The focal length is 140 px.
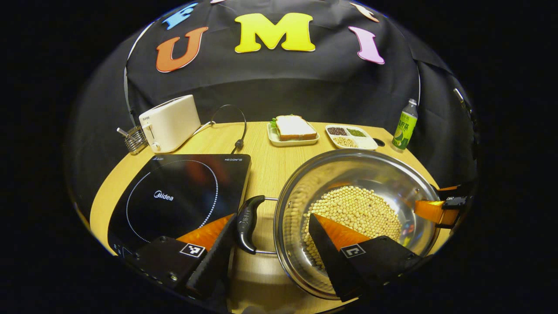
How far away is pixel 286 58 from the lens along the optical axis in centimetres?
42.9

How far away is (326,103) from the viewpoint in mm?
558

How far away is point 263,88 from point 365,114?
51.5 cm

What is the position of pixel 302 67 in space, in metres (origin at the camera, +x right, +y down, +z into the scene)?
(0.102, -0.426, 0.456)

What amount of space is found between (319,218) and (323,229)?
0.02 m

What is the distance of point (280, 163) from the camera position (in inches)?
12.05

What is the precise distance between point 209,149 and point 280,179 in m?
0.23

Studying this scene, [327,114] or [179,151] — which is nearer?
[179,151]

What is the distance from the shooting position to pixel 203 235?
0.294 feet

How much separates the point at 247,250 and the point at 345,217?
14.7cm

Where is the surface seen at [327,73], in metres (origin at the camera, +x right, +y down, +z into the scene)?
(0.210, -0.411, 0.466)

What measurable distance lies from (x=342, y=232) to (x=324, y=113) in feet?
1.98

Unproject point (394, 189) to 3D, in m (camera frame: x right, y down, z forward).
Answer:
(0.219, 0.066, 0.187)

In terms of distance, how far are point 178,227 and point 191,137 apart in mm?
408

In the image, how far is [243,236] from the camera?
0.363 feet

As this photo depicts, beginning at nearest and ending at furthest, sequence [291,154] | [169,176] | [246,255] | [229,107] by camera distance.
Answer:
[246,255] < [169,176] < [291,154] < [229,107]

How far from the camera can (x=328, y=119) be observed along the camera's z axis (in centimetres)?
61.2

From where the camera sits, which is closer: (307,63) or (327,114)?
(307,63)

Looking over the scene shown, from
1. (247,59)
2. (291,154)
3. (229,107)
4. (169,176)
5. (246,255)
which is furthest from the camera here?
(229,107)

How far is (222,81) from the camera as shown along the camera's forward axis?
1.544 ft

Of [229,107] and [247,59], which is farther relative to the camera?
[229,107]

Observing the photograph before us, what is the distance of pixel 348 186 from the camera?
22.1cm

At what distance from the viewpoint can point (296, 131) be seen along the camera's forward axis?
1.195 ft
